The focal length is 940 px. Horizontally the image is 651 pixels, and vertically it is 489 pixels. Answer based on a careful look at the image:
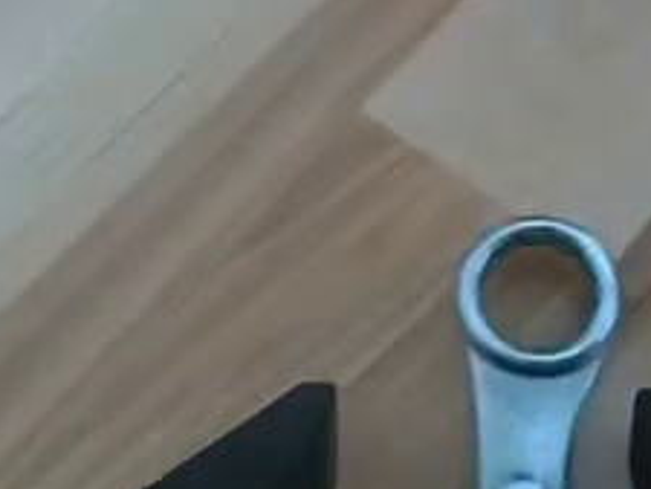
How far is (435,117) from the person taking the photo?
133 millimetres

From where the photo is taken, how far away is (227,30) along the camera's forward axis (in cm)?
14.6

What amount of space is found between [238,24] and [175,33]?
10 millimetres

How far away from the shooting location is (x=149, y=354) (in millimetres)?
125

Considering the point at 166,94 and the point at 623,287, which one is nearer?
the point at 623,287

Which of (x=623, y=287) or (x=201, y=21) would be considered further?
(x=201, y=21)

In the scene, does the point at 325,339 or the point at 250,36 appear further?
the point at 250,36

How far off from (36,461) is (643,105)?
9.4cm

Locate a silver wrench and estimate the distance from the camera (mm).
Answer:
[536,290], 120 mm

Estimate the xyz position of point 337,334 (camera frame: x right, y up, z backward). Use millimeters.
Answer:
(2, -12, -122)

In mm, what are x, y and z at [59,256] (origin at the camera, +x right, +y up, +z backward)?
(-37, -2, -134)

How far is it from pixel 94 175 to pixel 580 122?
70 millimetres

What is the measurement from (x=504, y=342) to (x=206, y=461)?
0.05 meters

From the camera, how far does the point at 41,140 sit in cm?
14.3

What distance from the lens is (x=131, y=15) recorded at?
151mm

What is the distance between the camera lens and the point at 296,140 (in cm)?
13.6

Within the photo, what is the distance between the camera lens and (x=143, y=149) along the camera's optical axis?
0.457 ft

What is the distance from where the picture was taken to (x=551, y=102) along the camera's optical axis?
13.1cm
